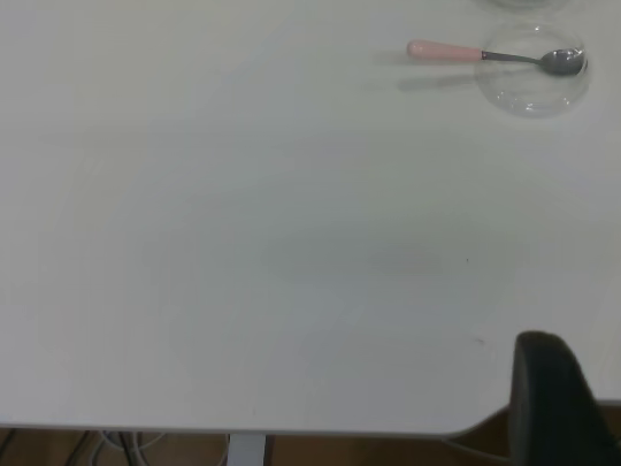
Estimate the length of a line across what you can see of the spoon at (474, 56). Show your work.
Actual size ≈ 14.0 cm
Opposite edges: (407, 53), (585, 63)
Size in the image = √((585 − 407)² + (63 − 53)²) = 178 px
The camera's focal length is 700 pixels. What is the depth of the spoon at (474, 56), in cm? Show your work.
Distance from the camera = focal length × actual size / size in the image = 700 × 14.0 / 178 = 55.1 cm
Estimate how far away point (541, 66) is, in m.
0.562
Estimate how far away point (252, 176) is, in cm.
52.9
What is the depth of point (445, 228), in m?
0.508
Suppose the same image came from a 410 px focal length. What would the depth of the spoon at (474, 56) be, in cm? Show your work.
Distance from the camera = focal length × actual size / size in the image = 410 × 14.0 / 178 = 32.2 cm
